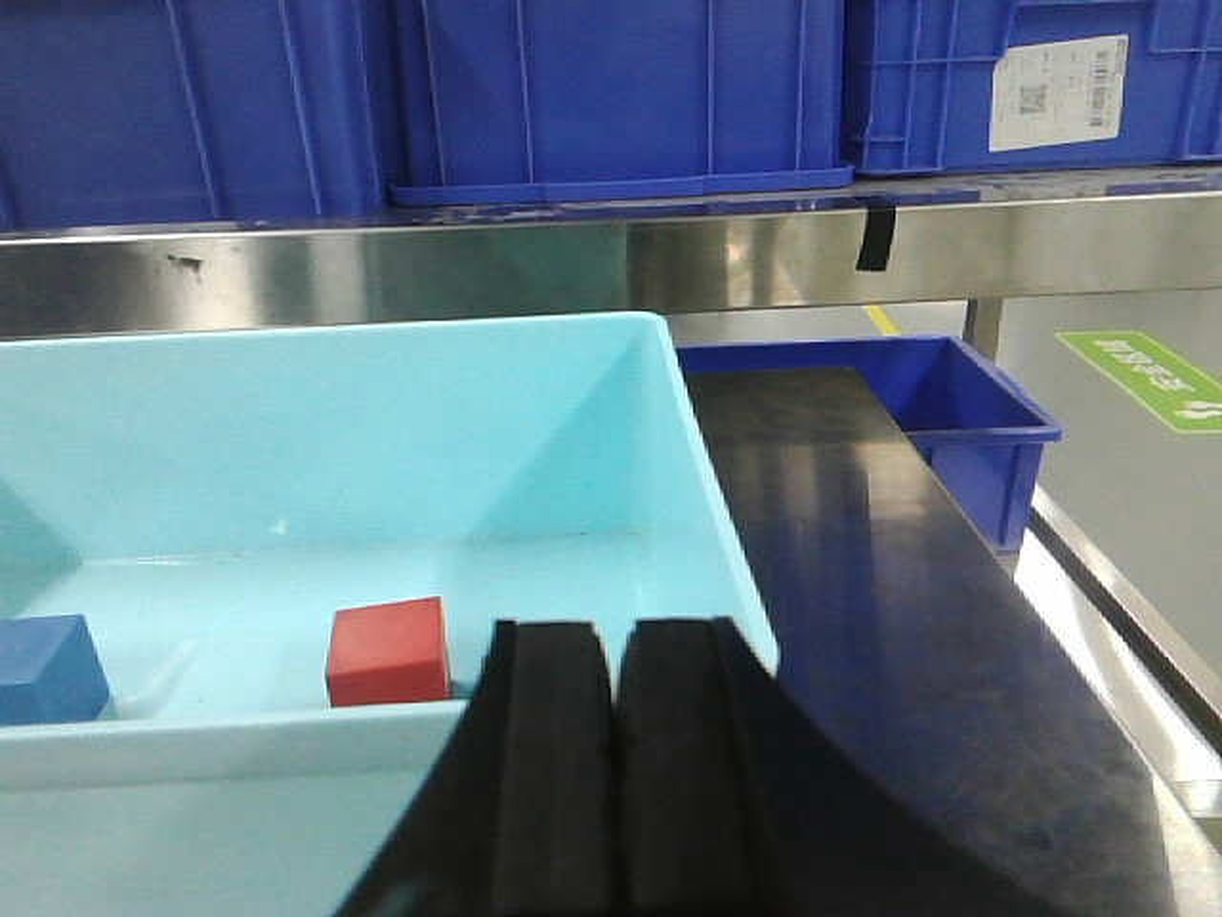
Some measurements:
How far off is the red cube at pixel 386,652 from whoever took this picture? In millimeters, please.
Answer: 292 millimeters.
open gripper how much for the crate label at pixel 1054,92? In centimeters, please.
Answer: 10.1 centimeters.
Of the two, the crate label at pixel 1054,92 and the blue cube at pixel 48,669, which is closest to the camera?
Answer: The blue cube.
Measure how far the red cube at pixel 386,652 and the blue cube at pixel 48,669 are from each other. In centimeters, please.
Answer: 10.2 centimeters.
